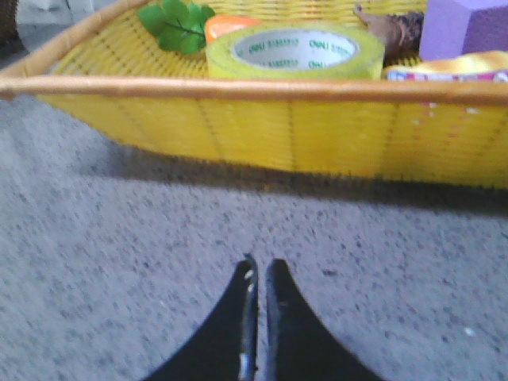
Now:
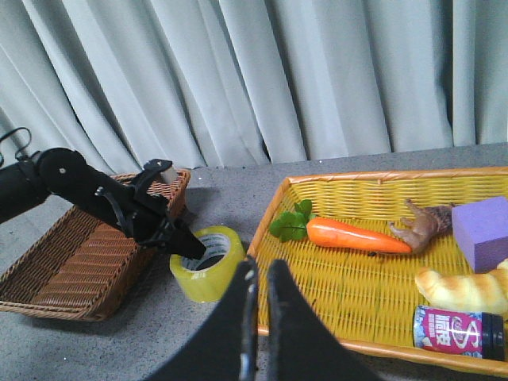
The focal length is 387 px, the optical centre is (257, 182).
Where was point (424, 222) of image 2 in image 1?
[383, 27]
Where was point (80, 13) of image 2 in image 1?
out of view
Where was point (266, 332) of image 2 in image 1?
moved
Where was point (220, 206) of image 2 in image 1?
hidden
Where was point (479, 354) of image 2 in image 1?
out of view
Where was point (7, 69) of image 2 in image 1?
out of view
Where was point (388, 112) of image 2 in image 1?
out of view
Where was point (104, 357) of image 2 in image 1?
out of view
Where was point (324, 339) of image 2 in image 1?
on the gripper
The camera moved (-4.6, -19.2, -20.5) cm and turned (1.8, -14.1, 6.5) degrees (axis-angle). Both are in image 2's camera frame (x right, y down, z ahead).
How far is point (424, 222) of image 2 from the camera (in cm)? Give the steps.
Match in image 1: (383, 27)
Lens distortion: small
With the camera's turn undone = (383, 27) rotated by (-1.8, 14.1, -6.5) degrees = (476, 4)
Shift in y = 4 - 222 = -218 px
Pixels from centre = 4 - 182 = -178 px
Depth = (focal length * move down - pixels from centre * move ahead) / shift = (387 * (-19.2) - (-178) * (-20.5)) / (-218) = (-7430.4 - 3649) / (-218) = -11079.4 / (-218) = 50.8 cm
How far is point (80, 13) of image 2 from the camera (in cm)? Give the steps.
Match in image 1: out of view, so can't triangulate
Estimated depth ~ 71.7 cm
